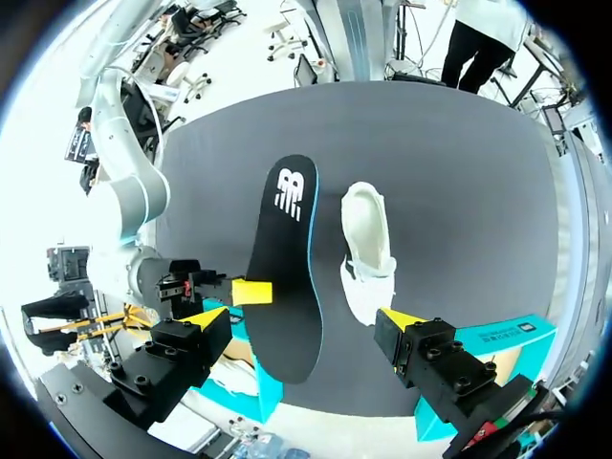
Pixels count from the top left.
Q1. What's the depth of the spot at [469, 163] in this frame in inches?
A1. 13.9

Q2. What's the camera's distance to the spot at [453, 146] in inches?
A2. 14.4

Q3. Is the spot at [300, 309] in front of the spot at [203, 233], as seen from the camera? True or false?
A3. true

Q4. Give the depth of the spot at [207, 384] relative to the camera. In inches, please.
A4. 18.2

